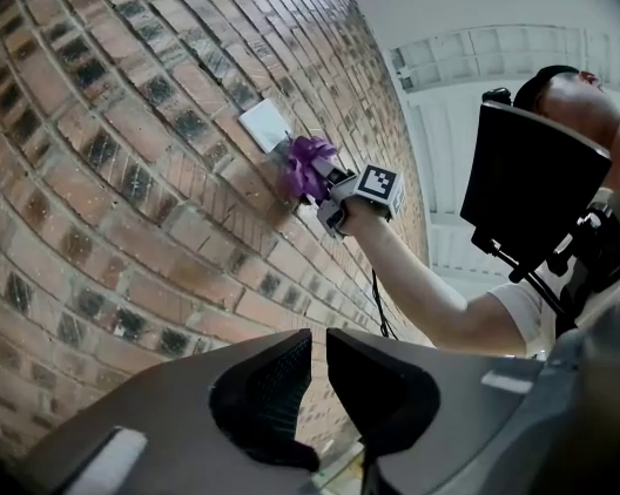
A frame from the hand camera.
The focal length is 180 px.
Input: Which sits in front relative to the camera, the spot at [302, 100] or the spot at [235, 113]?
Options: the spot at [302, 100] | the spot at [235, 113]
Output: the spot at [235, 113]
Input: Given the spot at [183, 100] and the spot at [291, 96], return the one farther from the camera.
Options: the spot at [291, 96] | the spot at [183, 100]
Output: the spot at [291, 96]
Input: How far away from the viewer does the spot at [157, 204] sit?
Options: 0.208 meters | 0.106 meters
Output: 0.208 meters
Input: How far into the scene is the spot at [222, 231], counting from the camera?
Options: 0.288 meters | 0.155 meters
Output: 0.288 meters
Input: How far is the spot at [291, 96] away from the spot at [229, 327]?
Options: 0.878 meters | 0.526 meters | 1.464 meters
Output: 0.526 meters
